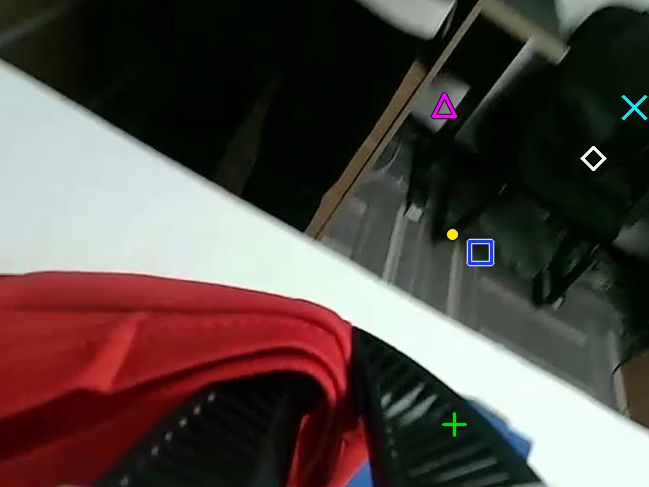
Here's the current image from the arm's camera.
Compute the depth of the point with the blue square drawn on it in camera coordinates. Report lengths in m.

roughly 1.97 m

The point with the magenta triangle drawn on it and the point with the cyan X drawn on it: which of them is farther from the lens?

the point with the magenta triangle drawn on it

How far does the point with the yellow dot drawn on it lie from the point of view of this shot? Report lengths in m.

roughly 1.88 m

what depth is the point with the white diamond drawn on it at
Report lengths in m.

roughly 1.93 m

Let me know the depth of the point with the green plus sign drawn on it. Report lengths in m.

roughly 0.10 m

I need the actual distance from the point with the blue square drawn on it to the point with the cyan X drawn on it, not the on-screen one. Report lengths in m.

roughly 0.71 m

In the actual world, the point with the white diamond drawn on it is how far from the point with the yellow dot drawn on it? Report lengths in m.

roughly 0.58 m

